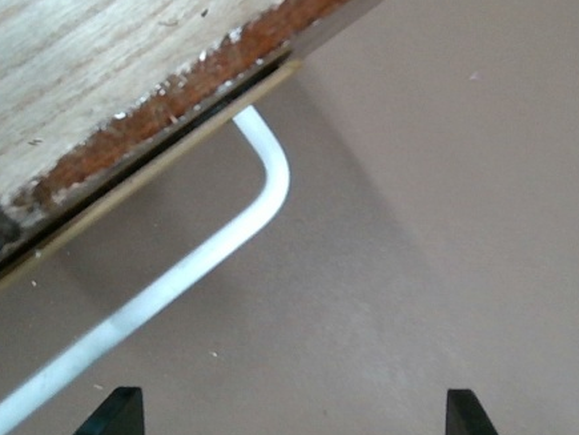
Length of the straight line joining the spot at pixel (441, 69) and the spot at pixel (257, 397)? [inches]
~9.1 inches
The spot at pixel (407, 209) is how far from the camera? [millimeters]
~318 millimeters
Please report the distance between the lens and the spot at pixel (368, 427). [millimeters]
~309 millimeters
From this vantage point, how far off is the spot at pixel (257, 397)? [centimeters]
~29.7 centimeters
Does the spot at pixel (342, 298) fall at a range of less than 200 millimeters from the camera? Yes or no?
no
